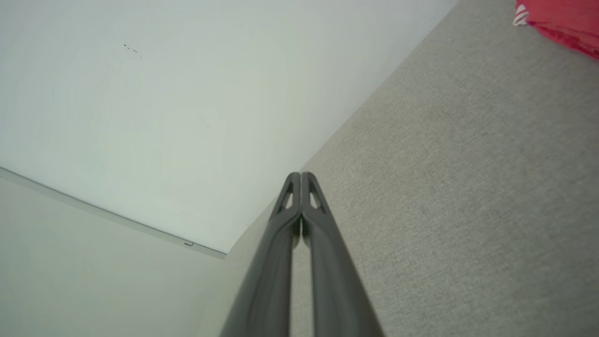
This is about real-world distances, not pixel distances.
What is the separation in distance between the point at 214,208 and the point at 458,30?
89.8cm

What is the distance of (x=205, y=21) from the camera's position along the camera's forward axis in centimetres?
52.8

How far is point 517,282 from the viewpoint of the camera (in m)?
0.130

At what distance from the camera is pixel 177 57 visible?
0.583 meters

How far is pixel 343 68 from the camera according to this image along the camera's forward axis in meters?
0.569

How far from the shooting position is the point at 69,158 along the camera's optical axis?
0.822m

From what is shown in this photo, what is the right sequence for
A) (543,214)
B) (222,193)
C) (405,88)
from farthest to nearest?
(222,193) → (405,88) → (543,214)

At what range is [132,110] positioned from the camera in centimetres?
68.3

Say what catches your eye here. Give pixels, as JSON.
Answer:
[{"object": "garment", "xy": [557, 21]}]

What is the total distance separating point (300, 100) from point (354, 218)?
1.416 feet

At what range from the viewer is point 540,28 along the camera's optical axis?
0.580 feet

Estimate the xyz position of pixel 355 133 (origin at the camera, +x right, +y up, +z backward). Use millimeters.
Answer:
(95, 55, -384)

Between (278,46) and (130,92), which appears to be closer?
(278,46)

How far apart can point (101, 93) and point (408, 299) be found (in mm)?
887

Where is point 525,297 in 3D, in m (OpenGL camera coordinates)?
(0.131, -0.076, -0.125)

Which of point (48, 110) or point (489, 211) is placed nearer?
point (489, 211)

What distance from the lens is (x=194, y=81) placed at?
61.4 centimetres

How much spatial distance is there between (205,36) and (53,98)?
563mm
